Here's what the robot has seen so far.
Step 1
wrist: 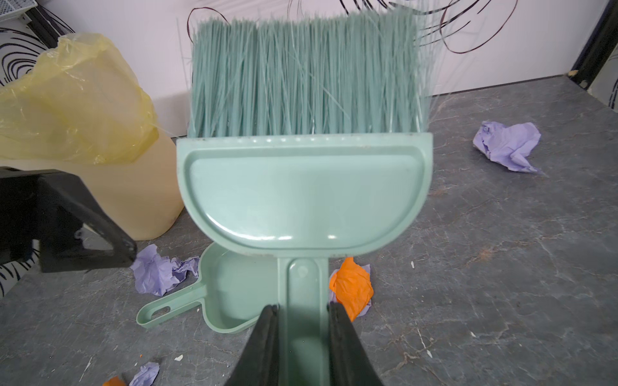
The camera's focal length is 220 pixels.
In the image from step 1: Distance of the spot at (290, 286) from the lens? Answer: 9.4 centimeters
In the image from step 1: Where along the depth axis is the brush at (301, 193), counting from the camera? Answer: 9.6 centimeters
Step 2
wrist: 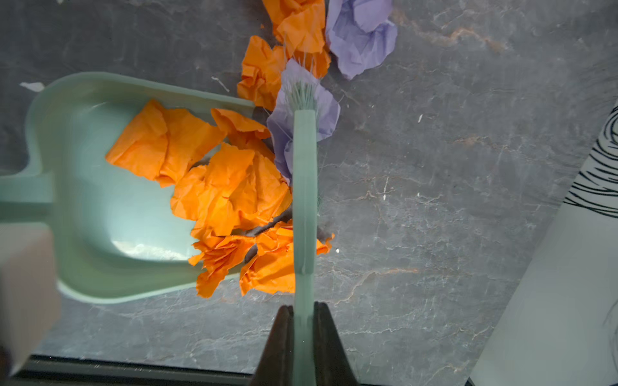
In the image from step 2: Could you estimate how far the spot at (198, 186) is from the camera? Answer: 16.5 centimeters
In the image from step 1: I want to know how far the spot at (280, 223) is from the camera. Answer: 9.6 centimeters
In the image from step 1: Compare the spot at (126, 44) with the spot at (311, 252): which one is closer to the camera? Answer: the spot at (311, 252)
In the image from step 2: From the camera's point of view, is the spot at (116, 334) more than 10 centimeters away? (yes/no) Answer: yes
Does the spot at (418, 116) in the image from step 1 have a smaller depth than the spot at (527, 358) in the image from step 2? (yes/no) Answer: yes
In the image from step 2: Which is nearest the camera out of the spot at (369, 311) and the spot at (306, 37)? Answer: the spot at (306, 37)
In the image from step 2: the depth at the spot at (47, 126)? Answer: 12.6 centimeters
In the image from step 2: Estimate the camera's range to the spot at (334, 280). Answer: 24.8 centimeters
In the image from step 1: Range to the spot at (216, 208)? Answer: 9.9 centimeters
